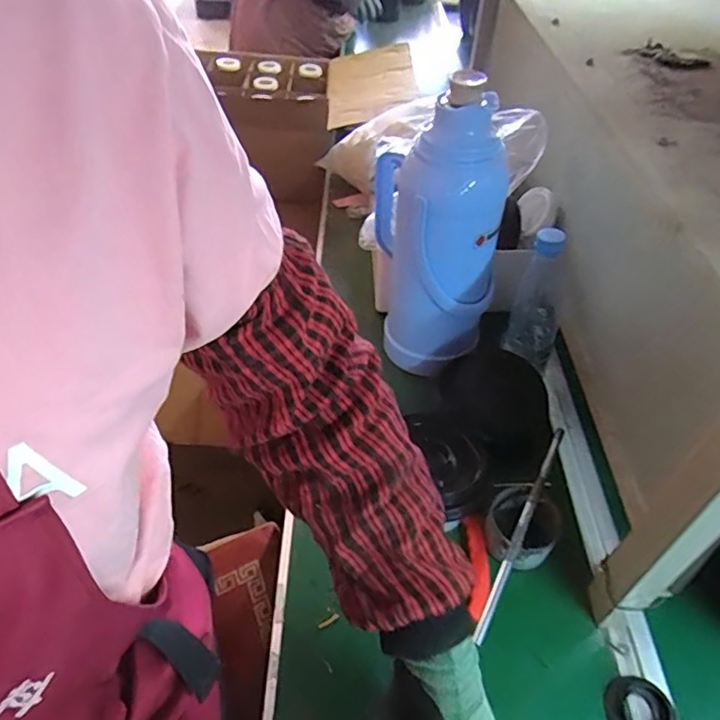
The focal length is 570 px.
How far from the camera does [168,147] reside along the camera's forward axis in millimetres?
221

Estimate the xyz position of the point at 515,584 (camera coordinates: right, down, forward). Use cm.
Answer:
(16.5, 23.9, 60.1)

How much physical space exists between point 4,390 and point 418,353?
0.628m

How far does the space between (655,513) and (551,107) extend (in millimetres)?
627

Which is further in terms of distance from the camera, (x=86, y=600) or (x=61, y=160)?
(x=86, y=600)

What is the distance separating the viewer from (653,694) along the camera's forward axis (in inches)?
20.60

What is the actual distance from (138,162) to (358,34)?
1.808 metres

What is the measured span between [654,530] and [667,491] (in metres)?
0.042

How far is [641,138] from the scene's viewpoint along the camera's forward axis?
624mm

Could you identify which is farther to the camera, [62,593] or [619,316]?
[619,316]

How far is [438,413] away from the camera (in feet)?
2.316

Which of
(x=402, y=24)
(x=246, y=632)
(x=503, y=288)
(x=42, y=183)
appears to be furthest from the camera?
(x=402, y=24)

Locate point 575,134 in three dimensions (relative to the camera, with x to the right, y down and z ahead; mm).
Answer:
(292, -305, 763)

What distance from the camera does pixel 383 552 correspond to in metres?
0.391

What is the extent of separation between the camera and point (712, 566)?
591 mm

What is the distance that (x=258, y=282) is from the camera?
29.8cm

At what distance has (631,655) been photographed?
55.9 cm

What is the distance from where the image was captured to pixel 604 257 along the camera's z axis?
0.679m

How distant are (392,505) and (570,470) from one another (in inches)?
16.14

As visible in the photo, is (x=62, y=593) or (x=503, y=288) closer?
(x=62, y=593)

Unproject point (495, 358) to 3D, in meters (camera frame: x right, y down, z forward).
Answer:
(0.181, -0.002, 0.754)

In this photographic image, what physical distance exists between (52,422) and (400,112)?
1098 millimetres

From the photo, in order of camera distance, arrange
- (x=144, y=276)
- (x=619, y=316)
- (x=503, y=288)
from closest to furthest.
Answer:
(x=144, y=276) < (x=619, y=316) < (x=503, y=288)
